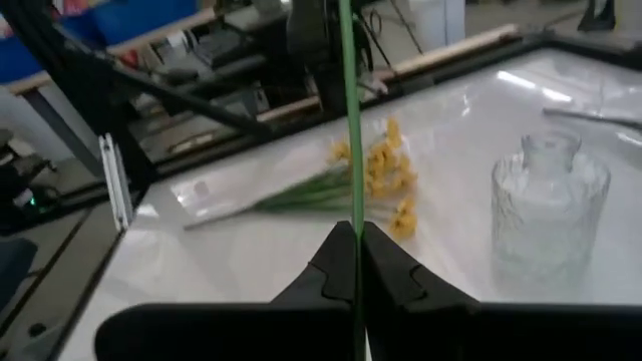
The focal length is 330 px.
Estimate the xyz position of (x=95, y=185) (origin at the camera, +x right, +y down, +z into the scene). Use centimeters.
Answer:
(-42.6, 0.6, 59.9)

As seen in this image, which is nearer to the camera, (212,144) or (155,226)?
(155,226)

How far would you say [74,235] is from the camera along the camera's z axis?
235.7 centimetres

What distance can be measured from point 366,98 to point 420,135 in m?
0.15

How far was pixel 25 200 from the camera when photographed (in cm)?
57.0

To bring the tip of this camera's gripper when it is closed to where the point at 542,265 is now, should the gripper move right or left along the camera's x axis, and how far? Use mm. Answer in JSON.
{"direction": "right", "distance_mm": 141}

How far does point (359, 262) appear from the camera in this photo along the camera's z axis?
0.278ft

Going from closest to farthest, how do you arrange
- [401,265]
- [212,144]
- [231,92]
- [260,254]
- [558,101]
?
[401,265], [260,254], [558,101], [212,144], [231,92]

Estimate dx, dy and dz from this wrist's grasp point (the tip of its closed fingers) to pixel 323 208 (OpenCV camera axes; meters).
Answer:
(-0.011, 0.012, 0.260)

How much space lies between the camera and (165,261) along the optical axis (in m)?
0.39

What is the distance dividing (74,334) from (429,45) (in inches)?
131.32

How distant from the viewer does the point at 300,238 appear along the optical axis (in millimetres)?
348

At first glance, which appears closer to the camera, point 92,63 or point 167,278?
point 167,278

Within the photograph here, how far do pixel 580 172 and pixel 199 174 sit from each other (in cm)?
51.2

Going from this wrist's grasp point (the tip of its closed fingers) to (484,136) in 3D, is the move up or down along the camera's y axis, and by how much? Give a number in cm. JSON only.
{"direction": "up", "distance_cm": 7.5}

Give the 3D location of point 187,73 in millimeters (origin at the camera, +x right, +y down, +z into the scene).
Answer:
(-379, -299, 890)

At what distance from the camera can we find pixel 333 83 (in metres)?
0.53

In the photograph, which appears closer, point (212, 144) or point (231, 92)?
point (212, 144)

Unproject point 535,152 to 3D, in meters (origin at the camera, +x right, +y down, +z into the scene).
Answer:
(0.131, -0.018, 0.199)

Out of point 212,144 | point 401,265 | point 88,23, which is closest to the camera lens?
point 401,265

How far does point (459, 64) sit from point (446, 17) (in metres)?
2.83

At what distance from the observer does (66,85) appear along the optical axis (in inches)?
18.00

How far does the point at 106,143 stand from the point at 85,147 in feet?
7.06

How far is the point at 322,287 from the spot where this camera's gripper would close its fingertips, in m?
0.05

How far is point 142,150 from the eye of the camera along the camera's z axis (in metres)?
0.56

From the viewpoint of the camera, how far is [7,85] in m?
1.76

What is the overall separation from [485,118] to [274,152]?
31.8 centimetres
